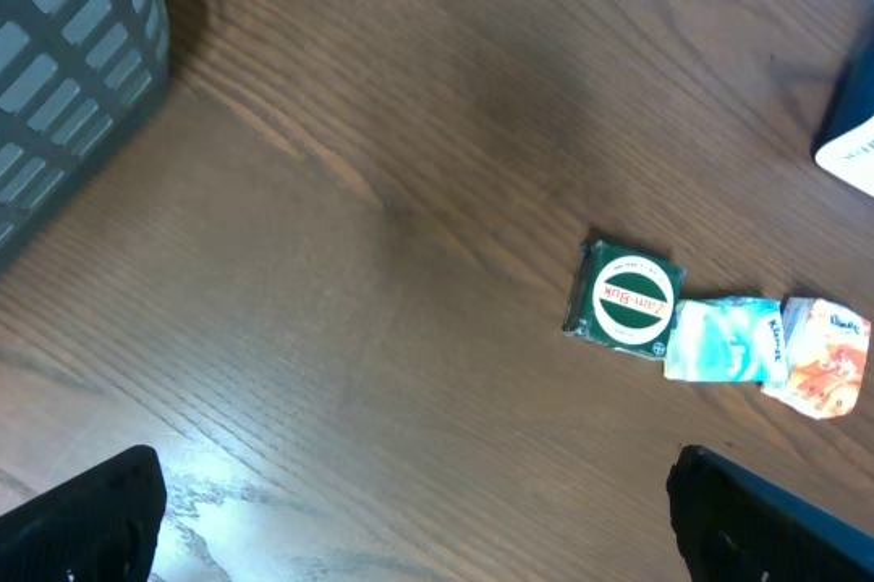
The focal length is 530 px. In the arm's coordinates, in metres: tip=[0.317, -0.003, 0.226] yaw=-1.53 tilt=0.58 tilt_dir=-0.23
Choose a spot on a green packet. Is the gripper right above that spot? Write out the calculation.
Green packet: pixel (628, 283)
Spot straight below the gripper: (343, 384)
Error right in the picture ≈ 0.176 m
Error up in the picture ≈ 0.065 m
Picture right, in the arm's axes = (cos(yaw), sin(yaw)) = (cos(-1.53), sin(-1.53)) = (0.041, -0.999)
Picture up, in the arm's axes = (-sin(yaw), cos(yaw)) = (0.999, 0.041)
Move = error right × picture right + error up × picture up = 0.176 × (0.041, -0.999) + 0.065 × (0.999, 0.041) = (0.072, -0.173) m
Goal = tip + move = (0.317, -0.003) + (0.072, -0.173) = (0.389, -0.176) m
Length of the move = √(0.072² + (-0.173)²) = 0.187 m
Lined up (within 0.02 m)? 0.187 ≥ 0.02, so no
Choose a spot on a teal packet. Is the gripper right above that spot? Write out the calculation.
Teal packet: pixel (725, 348)
Spot straight below the gripper: (343, 384)
Error right in the picture ≈ 0.239 m
Error up in the picture ≈ 0.024 m
Picture right, in the arm's axes = (cos(yaw), sin(yaw)) = (cos(-1.53), sin(-1.53)) = (0.041, -0.999)
Picture up, in the arm's axes = (-sin(yaw), cos(yaw)) = (0.999, 0.041)
Move = error right × picture right + error up × picture up = 0.239 × (0.041, -0.999) + 0.024 × (0.999, 0.041) = (0.034, -0.238) m
Goal = tip + move = (0.317, -0.003) + (0.034, -0.238) = (0.351, -0.241) m
Length of the move = √(0.034² + (-0.238)²) = 0.240 m
Lined up (within 0.02 m)? 0.240 ≥ 0.02, so no
